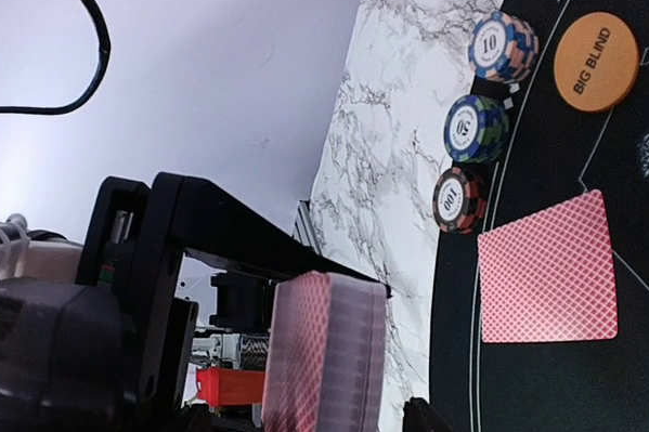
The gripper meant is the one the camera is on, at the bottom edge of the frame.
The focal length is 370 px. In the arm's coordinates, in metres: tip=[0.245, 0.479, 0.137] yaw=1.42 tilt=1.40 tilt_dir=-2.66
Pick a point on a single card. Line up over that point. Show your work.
Single card: pixel (547, 267)
Going straight down, the gripper lands at: (309, 421)
Gap right in the image ≈ -0.003 m
Gap up in the image ≈ 0.056 m
Image right, in the arm's axes = (cos(yaw), sin(yaw)) = (cos(1.42), sin(1.42)) = (0.150, 0.989)
Image up, in the arm's axes = (-sin(yaw), cos(yaw)) = (-0.989, 0.150)
Move = gap right · image right + gap up · image up = -0.003 · (0.150, 0.989) + 0.056 · (-0.989, 0.150) = (-0.056, 0.005) m
New position = tip + move = (0.245, 0.479) + (-0.056, 0.005) = (0.189, 0.484) m
Length of the move = √((-0.056)² + 0.005²) = 0.056 m
Lined up already (within 0.02 m)? 0.056 ≥ 0.02, so no
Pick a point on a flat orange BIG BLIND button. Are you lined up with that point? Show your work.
Flat orange BIG BLIND button: pixel (595, 62)
Going straight down, the gripper lands at: (309, 421)
Gap right in the image ≈ 0.068 m
Gap up in the image ≈ 0.124 m
Image right, in the arm's axes = (cos(yaw), sin(yaw)) = (cos(1.42), sin(1.42)) = (0.150, 0.989)
Image up, in the arm's axes = (-sin(yaw), cos(yaw)) = (-0.989, 0.150)
Move = gap right · image right + gap up · image up = 0.068 · (0.150, 0.989) + 0.124 · (-0.989, 0.150) = (-0.112, 0.086) m
New position = tip + move = (0.245, 0.479) + (-0.112, 0.086) = (0.133, 0.565) m
Length of the move = √((-0.112)² + 0.086²) = 0.141 m
Lined up (within 0.02 m)? 0.141 ≥ 0.02, so no
